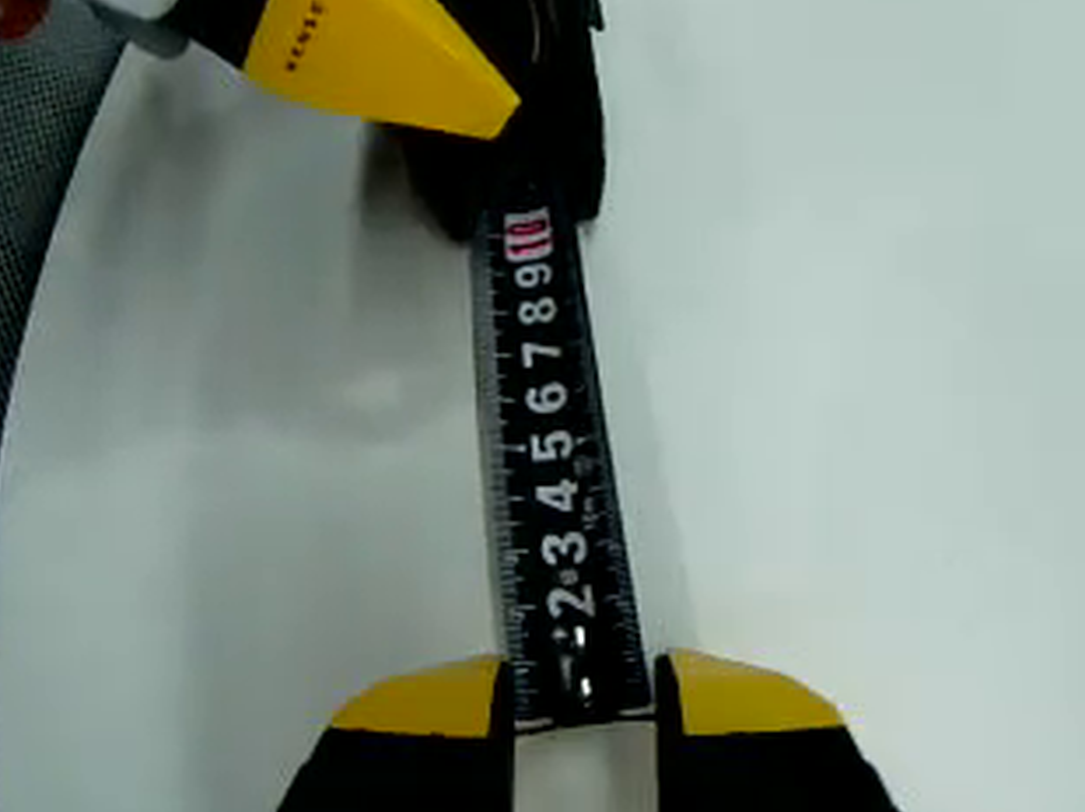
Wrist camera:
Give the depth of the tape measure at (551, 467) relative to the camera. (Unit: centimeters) 13.1
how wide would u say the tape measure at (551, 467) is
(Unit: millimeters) 22
